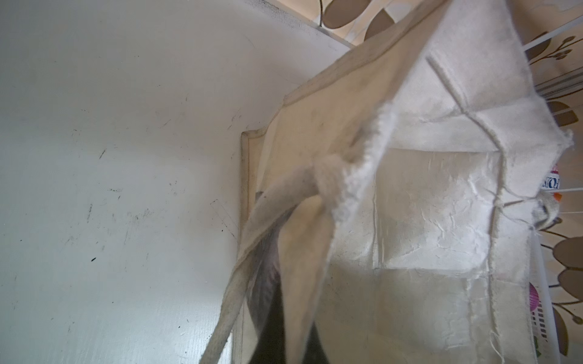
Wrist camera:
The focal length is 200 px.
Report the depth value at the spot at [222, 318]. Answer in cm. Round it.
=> 11 cm
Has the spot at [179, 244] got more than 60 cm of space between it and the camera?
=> No
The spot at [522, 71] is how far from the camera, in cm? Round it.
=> 11 cm
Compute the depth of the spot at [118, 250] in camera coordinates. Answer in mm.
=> 244 mm
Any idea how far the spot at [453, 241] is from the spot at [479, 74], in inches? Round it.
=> 8 in
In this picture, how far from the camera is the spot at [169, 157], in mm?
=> 285 mm
